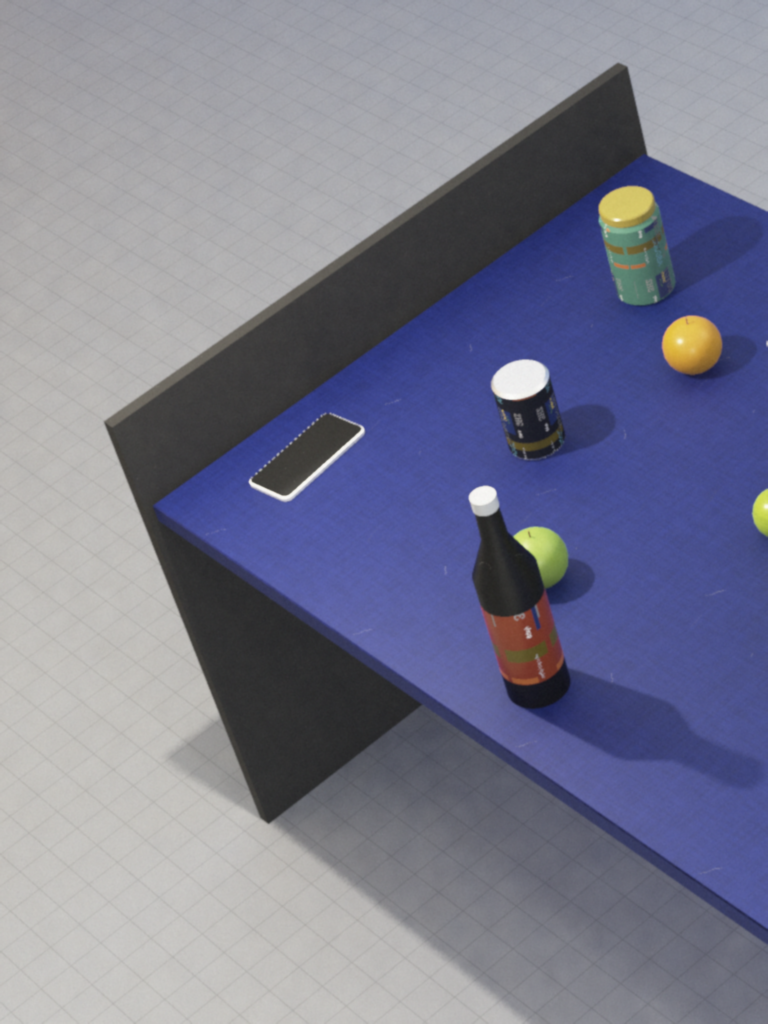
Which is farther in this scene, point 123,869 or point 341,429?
point 123,869

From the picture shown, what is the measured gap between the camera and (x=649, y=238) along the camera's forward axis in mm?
3987

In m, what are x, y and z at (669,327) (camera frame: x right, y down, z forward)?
(0.365, -0.236, 3.913)

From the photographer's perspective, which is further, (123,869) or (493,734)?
(123,869)

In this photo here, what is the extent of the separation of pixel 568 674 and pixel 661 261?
709mm

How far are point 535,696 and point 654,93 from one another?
7.347 ft

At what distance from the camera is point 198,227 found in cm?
556.4

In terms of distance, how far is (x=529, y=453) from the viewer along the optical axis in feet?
12.688

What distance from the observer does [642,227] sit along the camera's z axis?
3973 millimetres

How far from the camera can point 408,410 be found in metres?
4.015

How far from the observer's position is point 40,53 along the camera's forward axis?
6.160 metres

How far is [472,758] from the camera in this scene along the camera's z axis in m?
4.394

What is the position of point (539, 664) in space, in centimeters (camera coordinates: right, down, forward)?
(17.8, 17.4, 350.4)

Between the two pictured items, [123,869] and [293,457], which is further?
[123,869]

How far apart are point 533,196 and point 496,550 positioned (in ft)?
3.094

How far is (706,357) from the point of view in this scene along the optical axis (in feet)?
12.751

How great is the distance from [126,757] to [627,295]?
1093 millimetres
